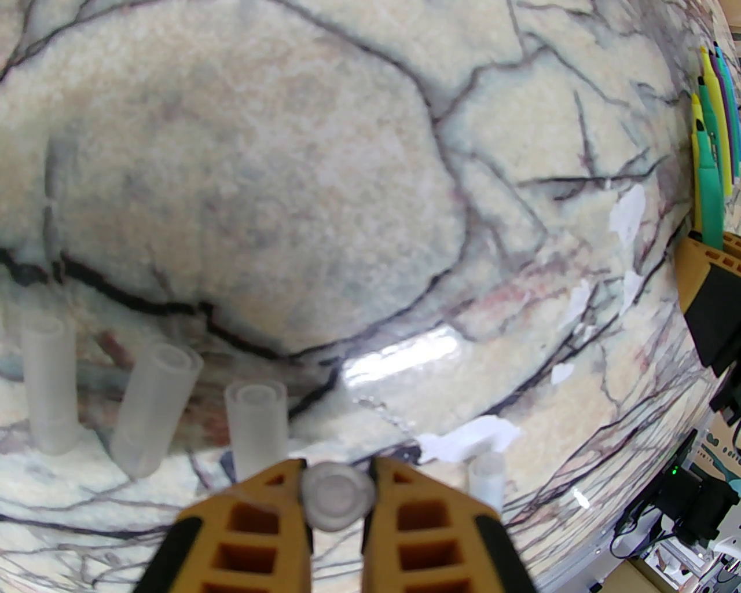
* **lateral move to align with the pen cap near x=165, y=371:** left 3.3 centimeters
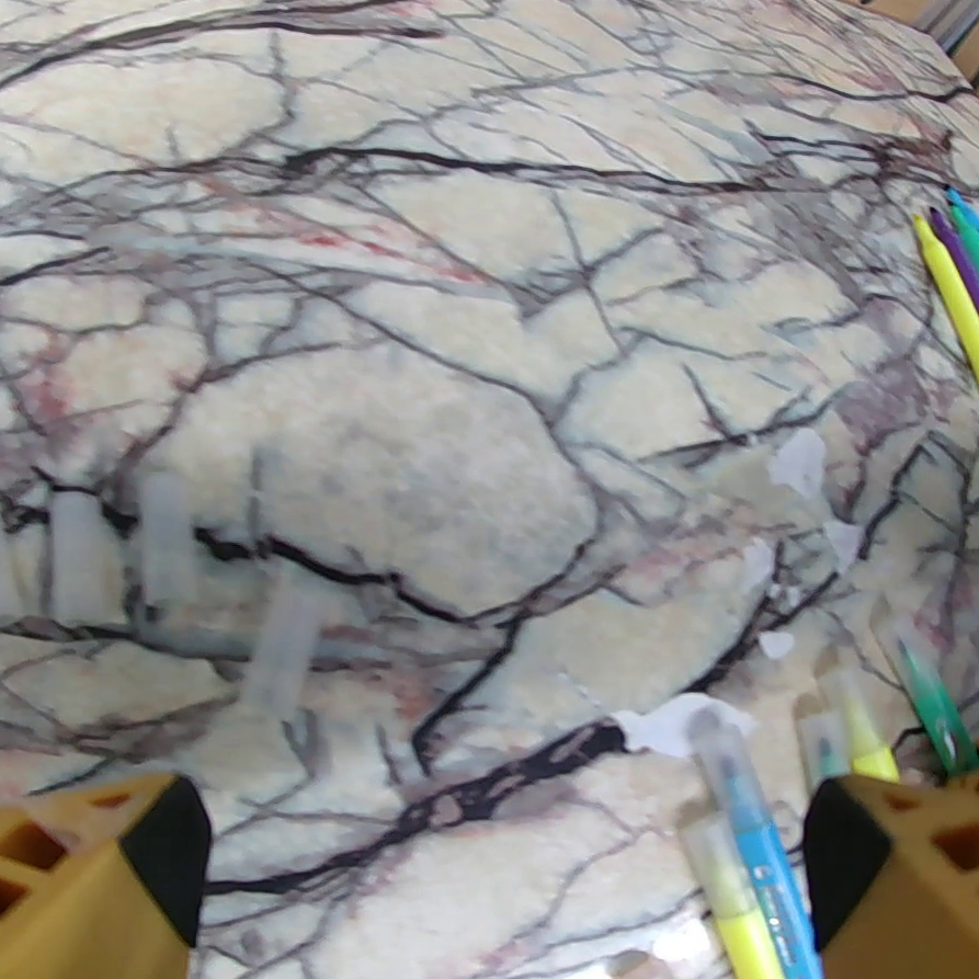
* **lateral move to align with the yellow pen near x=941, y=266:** right 26.6 centimeters
